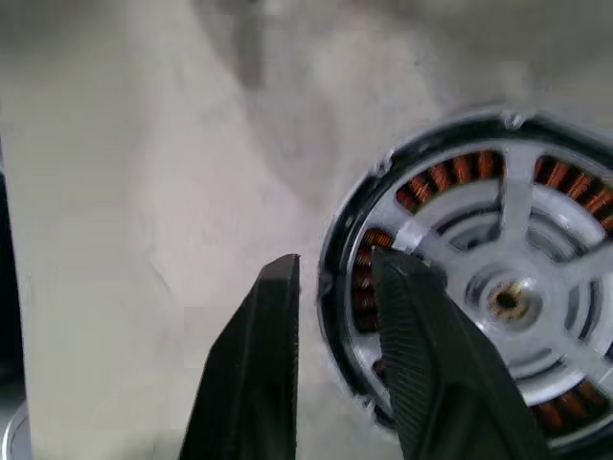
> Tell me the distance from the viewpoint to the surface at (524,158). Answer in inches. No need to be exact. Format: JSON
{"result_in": 4}
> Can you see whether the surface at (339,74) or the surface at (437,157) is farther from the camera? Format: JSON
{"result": "surface at (339,74)"}
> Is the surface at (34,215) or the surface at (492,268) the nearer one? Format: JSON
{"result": "surface at (492,268)"}
